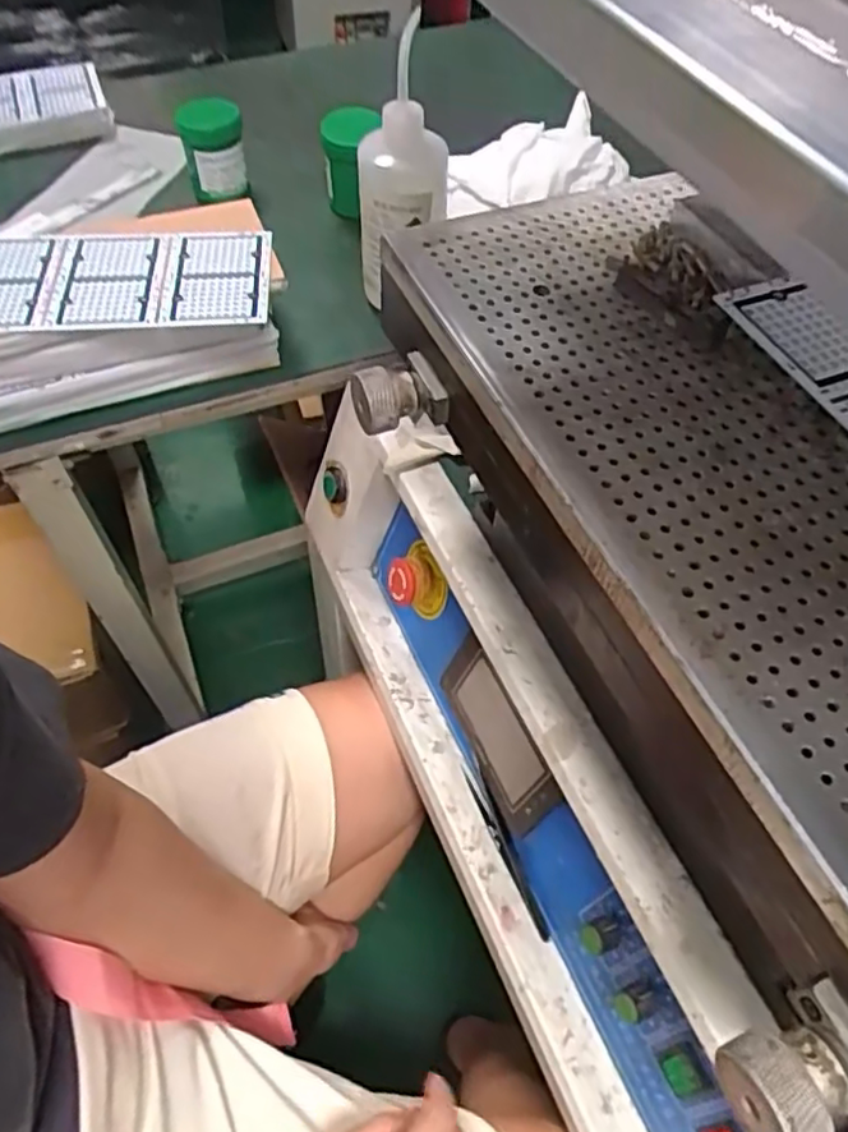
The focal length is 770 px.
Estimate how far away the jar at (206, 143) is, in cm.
79.3
